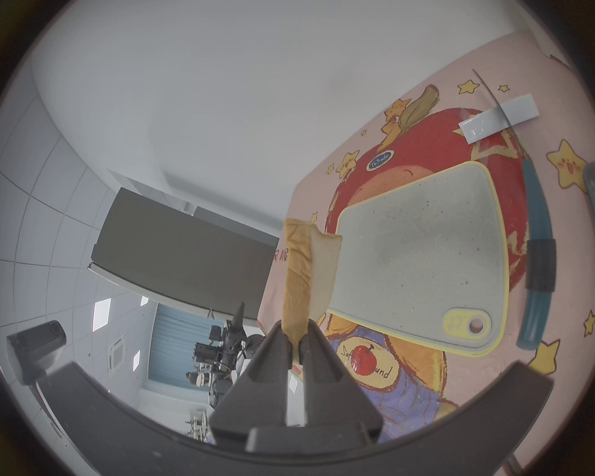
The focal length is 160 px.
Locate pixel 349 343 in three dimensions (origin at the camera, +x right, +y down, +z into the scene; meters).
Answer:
(0.072, 0.148, 0.193)

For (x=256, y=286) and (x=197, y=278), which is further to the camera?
(x=256, y=286)

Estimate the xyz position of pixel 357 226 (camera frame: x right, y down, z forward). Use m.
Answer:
(0.104, -0.020, 0.267)

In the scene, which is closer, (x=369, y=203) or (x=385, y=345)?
(x=385, y=345)

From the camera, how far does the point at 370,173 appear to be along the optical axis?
28.5 centimetres

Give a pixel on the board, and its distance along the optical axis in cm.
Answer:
(421, 249), 15.5 cm

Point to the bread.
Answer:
[302, 278]

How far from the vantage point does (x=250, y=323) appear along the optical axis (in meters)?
0.85

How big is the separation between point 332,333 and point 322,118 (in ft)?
1.64

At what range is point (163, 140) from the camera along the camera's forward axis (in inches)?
21.59

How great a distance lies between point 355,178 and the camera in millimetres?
324

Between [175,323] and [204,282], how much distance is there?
5.85 m

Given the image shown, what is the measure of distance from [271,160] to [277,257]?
1.227 ft

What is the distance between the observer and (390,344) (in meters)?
0.14

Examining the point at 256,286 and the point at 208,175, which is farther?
the point at 256,286

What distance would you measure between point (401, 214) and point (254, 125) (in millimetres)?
498

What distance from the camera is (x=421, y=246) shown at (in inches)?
6.13

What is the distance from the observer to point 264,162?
0.61 meters

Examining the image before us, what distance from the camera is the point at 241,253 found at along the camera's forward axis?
2.970 ft
